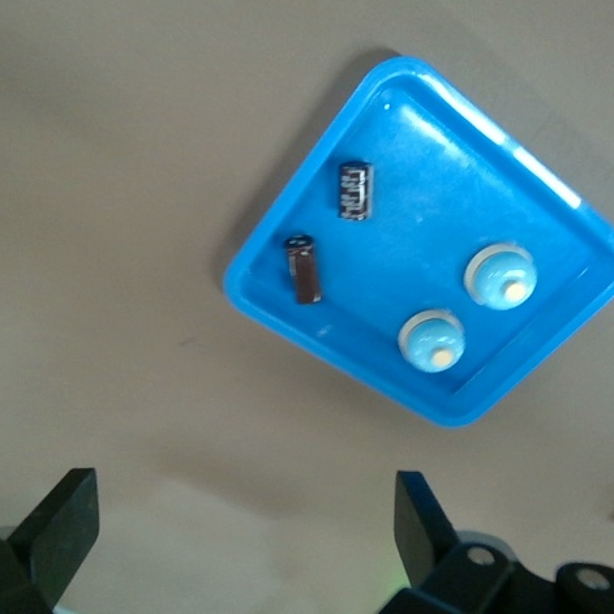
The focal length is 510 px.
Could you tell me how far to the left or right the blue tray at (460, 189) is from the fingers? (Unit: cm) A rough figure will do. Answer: 18 right
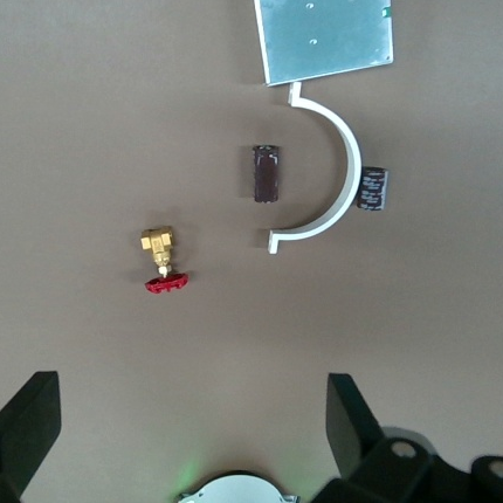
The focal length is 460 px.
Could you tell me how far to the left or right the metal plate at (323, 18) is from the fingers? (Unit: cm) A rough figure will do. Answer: 11 right
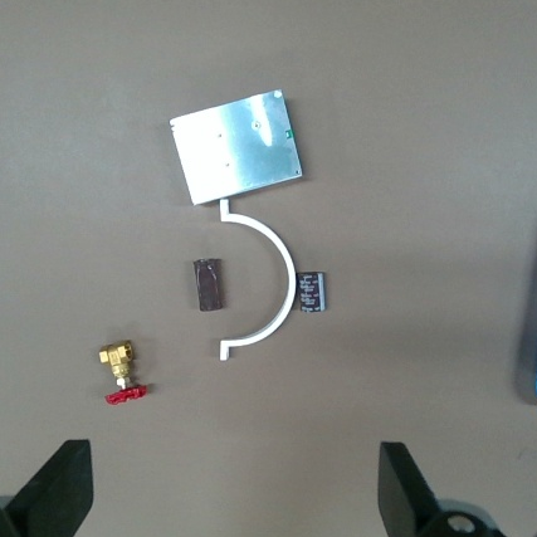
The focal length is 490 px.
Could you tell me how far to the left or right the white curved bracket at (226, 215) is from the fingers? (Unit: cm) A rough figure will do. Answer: 4 left
